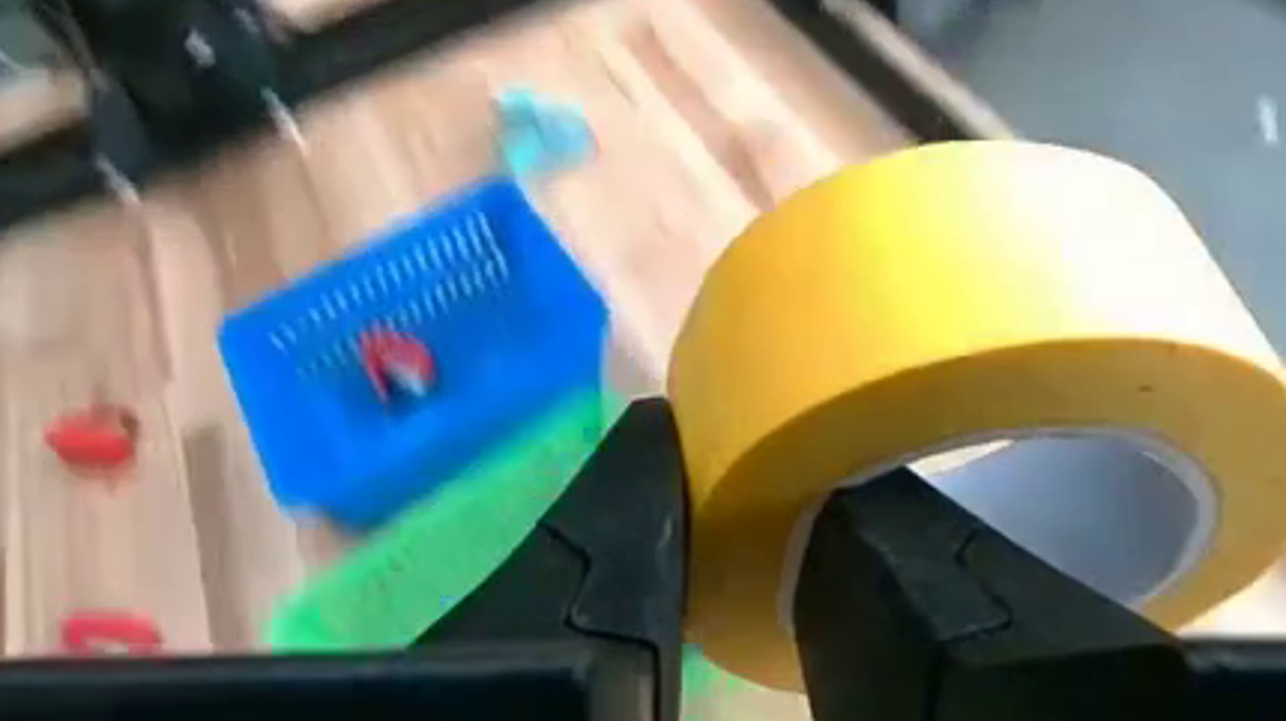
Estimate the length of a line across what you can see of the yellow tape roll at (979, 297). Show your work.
Actual size: about 5.0 cm
Opposite edges: (682, 446), (1269, 349)
Size in pixels = sqrt((1269 - 682)^2 + (446 - 349)^2) = 595 px
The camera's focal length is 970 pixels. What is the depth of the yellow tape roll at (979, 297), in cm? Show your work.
Distance from the camera = focal length * actual size / size in pixels = 970 * 5.0 / 595 = 8.2 cm
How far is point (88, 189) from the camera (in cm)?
61.3
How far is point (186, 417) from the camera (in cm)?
48.7
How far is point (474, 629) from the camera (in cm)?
6.0
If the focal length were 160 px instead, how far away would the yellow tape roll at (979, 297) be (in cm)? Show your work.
Distance from the camera = focal length * actual size / size in pixels = 160 * 5.0 / 595 = 1.3 cm
